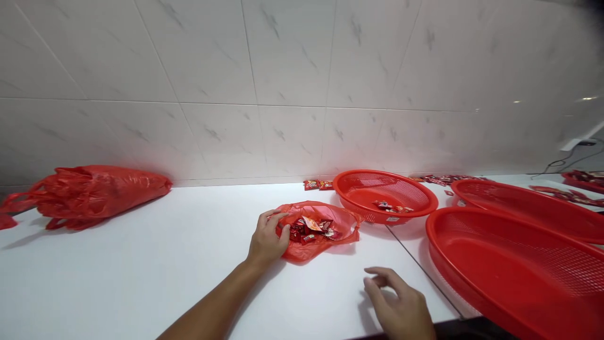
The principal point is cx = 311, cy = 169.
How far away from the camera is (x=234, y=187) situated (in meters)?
0.737

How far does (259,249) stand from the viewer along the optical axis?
31.0cm

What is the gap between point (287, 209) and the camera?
1.410ft

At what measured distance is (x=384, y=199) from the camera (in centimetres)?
64.3

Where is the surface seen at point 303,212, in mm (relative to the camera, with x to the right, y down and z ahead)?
(-27, 203, 529)

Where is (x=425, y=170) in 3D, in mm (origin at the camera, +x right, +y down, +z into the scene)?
(677, 8, 882)

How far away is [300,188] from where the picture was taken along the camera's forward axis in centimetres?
72.5

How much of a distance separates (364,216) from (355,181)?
29.0 cm

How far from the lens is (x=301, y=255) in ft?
1.195

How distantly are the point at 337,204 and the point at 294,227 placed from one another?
22.9cm

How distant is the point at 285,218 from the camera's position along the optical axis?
0.504 metres

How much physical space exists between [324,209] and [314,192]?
0.176m

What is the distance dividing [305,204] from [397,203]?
1.289 ft

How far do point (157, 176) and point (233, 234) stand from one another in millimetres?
444

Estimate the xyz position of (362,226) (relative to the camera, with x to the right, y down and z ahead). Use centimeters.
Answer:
(17.0, 25.3, 49.8)

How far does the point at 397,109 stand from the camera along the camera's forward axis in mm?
615

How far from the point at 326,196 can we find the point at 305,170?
0.195m

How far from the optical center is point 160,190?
2.051 feet
